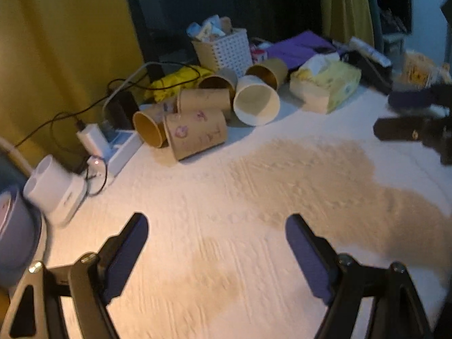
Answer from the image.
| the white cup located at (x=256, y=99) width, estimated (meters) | 0.075 |
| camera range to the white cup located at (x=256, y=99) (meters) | 0.320 |
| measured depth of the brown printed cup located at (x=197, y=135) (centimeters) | 28.6 |
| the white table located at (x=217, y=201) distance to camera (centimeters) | 25.3 |
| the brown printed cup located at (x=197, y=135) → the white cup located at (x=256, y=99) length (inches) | 4.6 |
